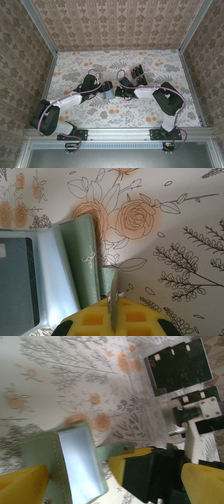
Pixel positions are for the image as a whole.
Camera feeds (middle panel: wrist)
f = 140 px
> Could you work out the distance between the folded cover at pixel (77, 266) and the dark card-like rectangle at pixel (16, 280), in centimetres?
5.4 cm
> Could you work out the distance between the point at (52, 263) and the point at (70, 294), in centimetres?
3.2 cm
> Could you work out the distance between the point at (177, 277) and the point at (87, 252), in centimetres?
6.5 cm
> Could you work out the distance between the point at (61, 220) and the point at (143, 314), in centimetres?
10.6 cm
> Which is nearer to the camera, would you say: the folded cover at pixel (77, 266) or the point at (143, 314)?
the point at (143, 314)
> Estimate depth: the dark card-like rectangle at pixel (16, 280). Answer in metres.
0.115 m
